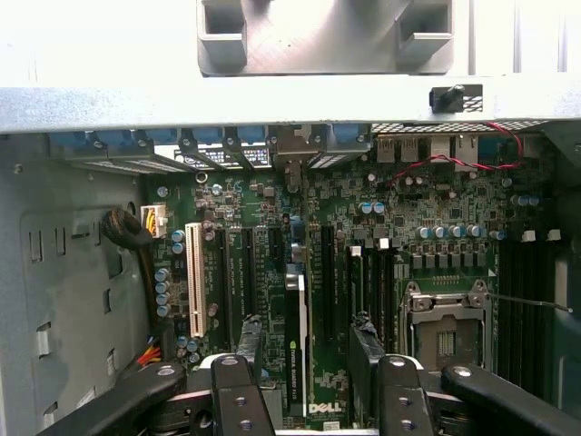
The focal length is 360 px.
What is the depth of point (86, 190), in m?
0.20
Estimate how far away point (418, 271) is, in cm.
28.5
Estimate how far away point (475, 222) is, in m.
0.28
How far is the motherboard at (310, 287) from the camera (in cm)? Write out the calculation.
Physical size ≈ 27.4 cm
Edge pixels: (158, 302), (502, 269)
Apparent size = √((502 - 158)² + (302 - 269)²) = 346 px
Depth = focal length × physical size / apparent size = 360 × 27.4 / 346 = 28.5 cm
